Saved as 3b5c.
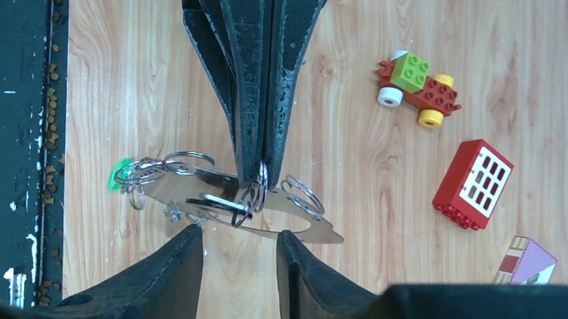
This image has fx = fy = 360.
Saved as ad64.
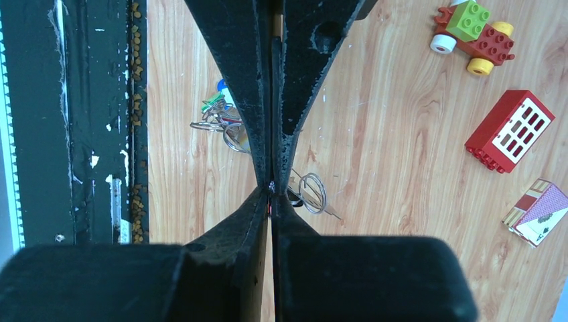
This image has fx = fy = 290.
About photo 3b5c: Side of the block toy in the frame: right.
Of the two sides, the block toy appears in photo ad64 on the right.
